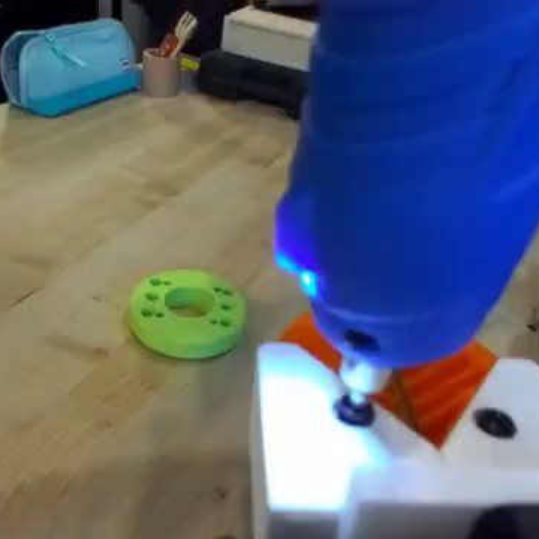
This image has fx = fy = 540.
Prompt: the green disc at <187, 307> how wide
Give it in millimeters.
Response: I'd say 86 millimeters.

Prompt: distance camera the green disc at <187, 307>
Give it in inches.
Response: The camera is 17.2 inches from the green disc at <187, 307>.

